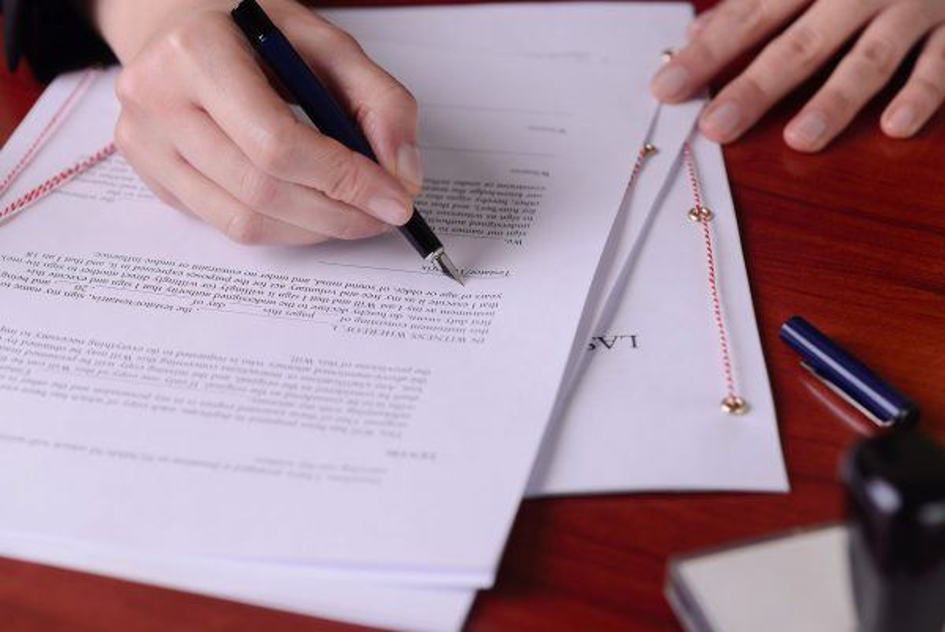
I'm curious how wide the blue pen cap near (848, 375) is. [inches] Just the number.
0.5
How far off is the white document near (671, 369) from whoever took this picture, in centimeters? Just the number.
55.9
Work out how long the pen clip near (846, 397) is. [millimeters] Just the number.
36
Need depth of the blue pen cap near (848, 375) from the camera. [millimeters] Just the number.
546
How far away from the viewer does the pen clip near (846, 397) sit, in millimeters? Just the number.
548
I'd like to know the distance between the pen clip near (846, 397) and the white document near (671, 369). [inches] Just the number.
2.3
